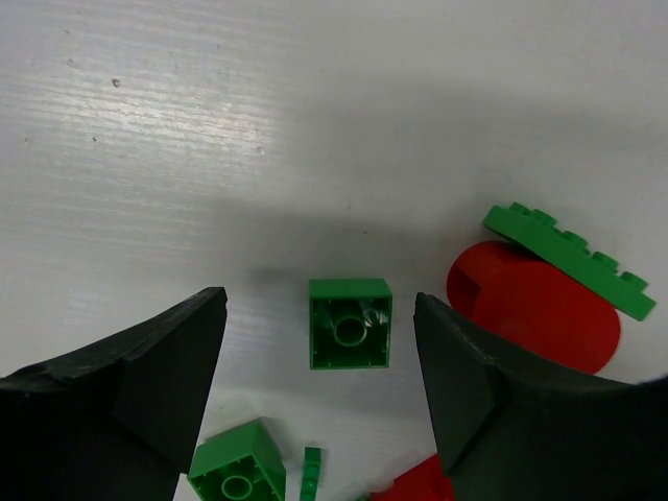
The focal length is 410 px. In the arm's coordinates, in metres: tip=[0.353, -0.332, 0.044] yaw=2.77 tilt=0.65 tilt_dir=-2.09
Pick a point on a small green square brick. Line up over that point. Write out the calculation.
Small green square brick: pixel (352, 323)
Where the gripper would land: (316, 295)
Gap right in the image ≈ 0.014 m
Gap up in the image ≈ -0.013 m
Image right, in the arm's axes = (cos(yaw), sin(yaw)) = (cos(2.77), sin(2.77)) = (-0.932, 0.363)
Image up, in the arm's axes = (-sin(yaw), cos(yaw)) = (-0.363, -0.932)
Move = gap right × image right + gap up × image up = 0.014 × (-0.932, 0.363) + (-0.013) × (-0.363, -0.932) = (-0.008, 0.017) m
Goal = tip + move = (0.353, -0.332) + (-0.008, 0.017) = (0.345, -0.315) m
Distance to move = √((-0.008)² + 0.017²) = 0.019 m
Already lined up (within 0.02 m)? 0.019 < 0.02, so yes
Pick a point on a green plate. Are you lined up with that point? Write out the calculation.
Green plate: pixel (569, 260)
Where the gripper would land: (316, 295)
Gap right in the image ≈ 0.089 m
Gap up in the image ≈ 0.016 m
Image right, in the arm's axes = (cos(yaw), sin(yaw)) = (cos(2.77), sin(2.77)) = (-0.932, 0.363)
Image up, in the arm's axes = (-sin(yaw), cos(yaw)) = (-0.363, -0.932)
Move = gap right × image right + gap up × image up = 0.089 × (-0.932, 0.363) + 0.016 × (-0.363, -0.932) = (-0.089, 0.017) m
Goal = tip + move = (0.353, -0.332) + (-0.089, 0.017) = (0.264, -0.315) m
Distance to move = √((-0.089)² + 0.017²) = 0.091 m
Lined up (within 0.02 m)? 0.091 ≥ 0.02, so no
